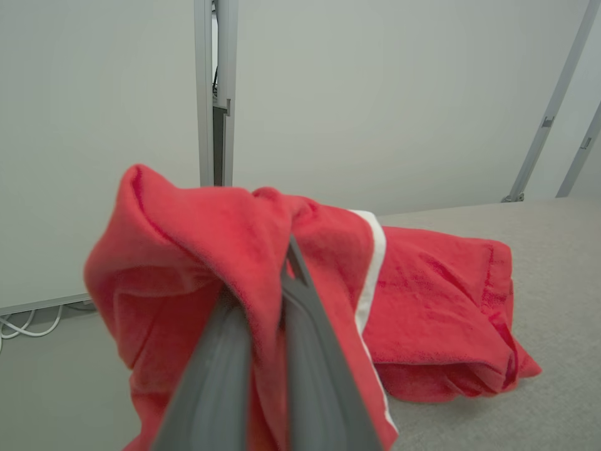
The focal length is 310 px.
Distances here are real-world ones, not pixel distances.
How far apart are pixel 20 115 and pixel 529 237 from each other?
83.6cm

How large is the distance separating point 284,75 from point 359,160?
0.296 meters

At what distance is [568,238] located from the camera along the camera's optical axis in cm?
49.7

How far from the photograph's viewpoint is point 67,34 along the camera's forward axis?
1.426ft

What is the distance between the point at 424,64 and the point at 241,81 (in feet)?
1.495

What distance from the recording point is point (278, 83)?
0.625m

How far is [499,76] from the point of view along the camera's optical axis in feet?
2.885

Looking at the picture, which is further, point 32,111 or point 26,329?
point 26,329

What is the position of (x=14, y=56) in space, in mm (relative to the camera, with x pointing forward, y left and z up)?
(414, 444, 264)

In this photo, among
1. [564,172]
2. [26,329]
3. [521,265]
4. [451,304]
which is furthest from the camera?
[564,172]

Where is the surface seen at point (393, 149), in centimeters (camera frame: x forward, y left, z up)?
(84.2, -24.6, 20.4)

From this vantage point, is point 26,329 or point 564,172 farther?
point 564,172

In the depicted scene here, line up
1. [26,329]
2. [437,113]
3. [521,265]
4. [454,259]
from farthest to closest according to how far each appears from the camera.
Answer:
[437,113] → [26,329] → [521,265] → [454,259]

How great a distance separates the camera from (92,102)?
0.493m

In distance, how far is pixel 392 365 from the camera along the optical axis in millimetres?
218

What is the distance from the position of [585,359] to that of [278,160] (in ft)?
1.944

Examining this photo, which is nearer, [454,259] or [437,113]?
[454,259]

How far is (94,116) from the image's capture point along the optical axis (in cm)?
50.4

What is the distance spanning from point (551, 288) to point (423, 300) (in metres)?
0.245

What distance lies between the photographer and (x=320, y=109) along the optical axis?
69.5 cm

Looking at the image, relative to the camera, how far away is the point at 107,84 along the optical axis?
491 mm

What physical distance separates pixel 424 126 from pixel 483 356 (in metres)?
0.771

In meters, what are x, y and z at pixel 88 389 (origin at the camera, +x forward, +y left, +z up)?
(0.541, 0.407, -0.317)
